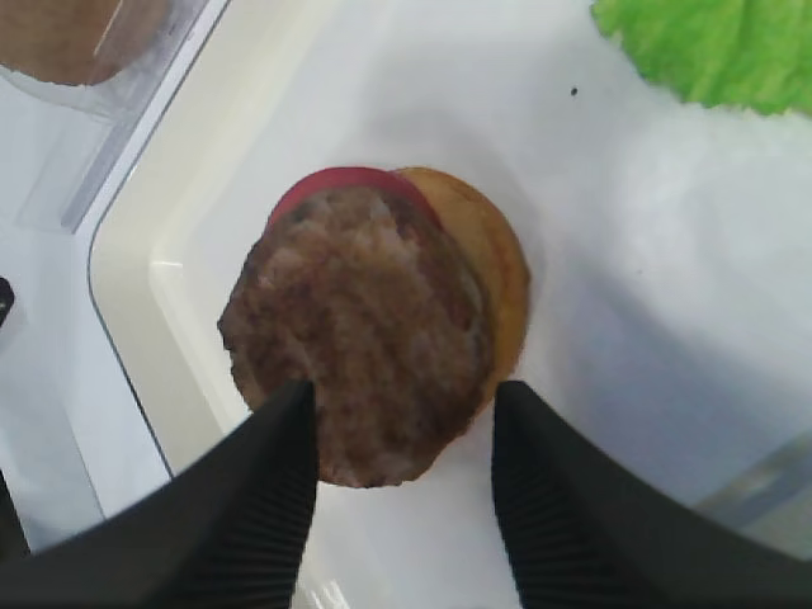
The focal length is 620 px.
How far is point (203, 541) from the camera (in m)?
0.066
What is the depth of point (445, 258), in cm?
16.8
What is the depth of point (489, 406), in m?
0.194
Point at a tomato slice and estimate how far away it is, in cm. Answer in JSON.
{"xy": [390, 183], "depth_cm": 18.9}
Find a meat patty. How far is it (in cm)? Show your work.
Position in the image: (357, 298)
Opposite edges: (262, 235), (461, 433)
Size in the image = √((461 - 262)² + (433 - 235)²) = 281 px
Physical size ≈ 8.5 cm
Depth = focal length · physical size / size in the image = 620 · 8.5 / 281 = 18.8 cm
